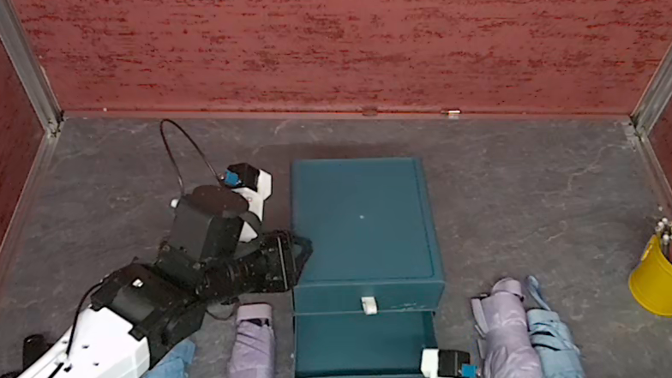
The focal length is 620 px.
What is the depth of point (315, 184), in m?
0.842
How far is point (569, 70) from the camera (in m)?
1.185
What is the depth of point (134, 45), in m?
1.139
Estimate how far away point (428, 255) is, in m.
0.772
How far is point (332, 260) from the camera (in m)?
0.764
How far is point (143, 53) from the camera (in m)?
1.158
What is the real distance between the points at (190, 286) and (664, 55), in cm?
100.5
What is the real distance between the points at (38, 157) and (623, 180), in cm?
112.5
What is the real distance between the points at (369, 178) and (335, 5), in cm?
36.6
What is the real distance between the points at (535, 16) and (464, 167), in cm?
29.5
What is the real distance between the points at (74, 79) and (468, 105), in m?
0.781
